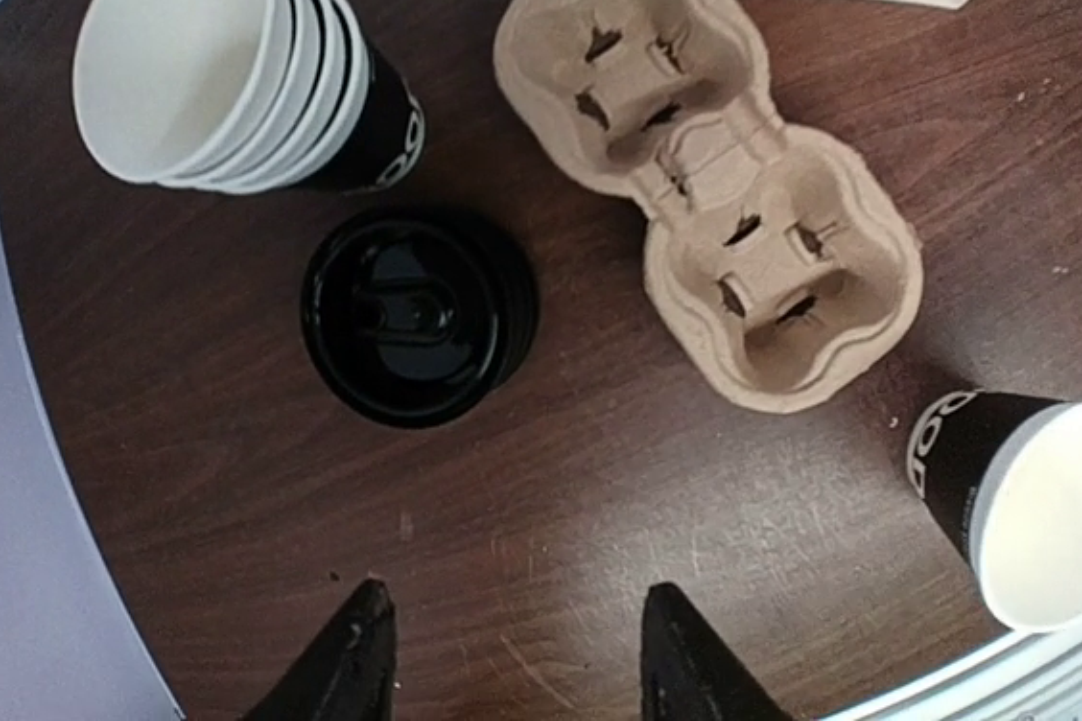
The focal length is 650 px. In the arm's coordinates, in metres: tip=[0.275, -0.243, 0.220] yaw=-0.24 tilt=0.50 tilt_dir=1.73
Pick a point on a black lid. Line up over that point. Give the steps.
Black lid: at (421, 323)
Going straight down, the gripper lands at: (610, 405)
Error right in the picture ≈ -0.074 m
Error up in the picture ≈ 0.042 m
Picture right, in the arm's axes = (cos(yaw), sin(yaw)) = (cos(-0.24), sin(-0.24)) = (0.971, -0.238)
Picture up, in the arm's axes = (-sin(yaw), cos(yaw)) = (0.238, 0.971)
Move = error right * picture right + error up * picture up = -0.074 * (0.971, -0.238) + 0.042 * (0.238, 0.971) = (-0.062, 0.058) m
New position = tip + move = (0.275, -0.243) + (-0.062, 0.058) = (0.213, -0.185) m
Length of the move = sqrt((-0.062)^2 + 0.058^2) = 0.085 m
Already lined up (within 0.02 m)? 0.085 >= 0.02, so no
